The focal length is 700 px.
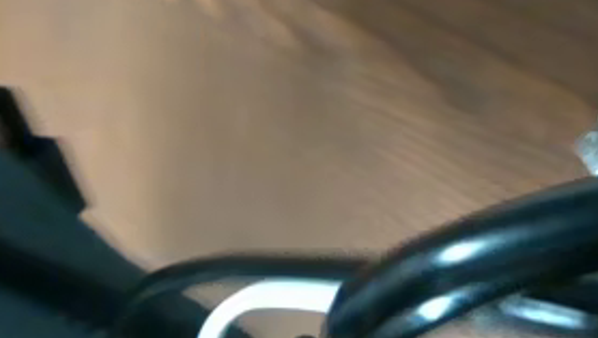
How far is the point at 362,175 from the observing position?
0.27 meters

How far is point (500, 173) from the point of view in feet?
0.72

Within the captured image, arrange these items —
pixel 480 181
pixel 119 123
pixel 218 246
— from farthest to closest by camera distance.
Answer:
pixel 119 123, pixel 218 246, pixel 480 181

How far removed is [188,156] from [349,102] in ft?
0.46

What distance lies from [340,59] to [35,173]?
15.5cm

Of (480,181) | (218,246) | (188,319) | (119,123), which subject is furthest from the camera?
(119,123)

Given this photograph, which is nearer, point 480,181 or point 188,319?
point 188,319

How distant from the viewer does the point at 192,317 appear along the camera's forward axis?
0.460ft

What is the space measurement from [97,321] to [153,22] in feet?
1.08

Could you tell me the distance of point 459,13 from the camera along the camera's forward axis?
9.31 inches

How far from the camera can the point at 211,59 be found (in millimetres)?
378

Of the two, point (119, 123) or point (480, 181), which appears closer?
point (480, 181)

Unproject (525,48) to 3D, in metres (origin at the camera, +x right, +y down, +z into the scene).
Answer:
(0.071, -0.038, 0.213)

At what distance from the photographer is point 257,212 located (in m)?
0.34

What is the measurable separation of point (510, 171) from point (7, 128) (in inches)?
5.75

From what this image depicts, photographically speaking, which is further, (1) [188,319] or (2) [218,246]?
(2) [218,246]

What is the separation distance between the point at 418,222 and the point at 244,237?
118 millimetres

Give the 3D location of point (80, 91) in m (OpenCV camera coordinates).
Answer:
(-0.167, -0.060, 0.543)

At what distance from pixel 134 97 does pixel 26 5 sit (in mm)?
292

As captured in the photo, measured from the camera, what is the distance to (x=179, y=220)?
0.40 metres

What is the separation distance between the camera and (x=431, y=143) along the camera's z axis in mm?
245

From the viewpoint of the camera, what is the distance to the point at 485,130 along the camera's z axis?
0.738ft

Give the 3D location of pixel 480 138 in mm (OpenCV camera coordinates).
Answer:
(60, -10, 226)
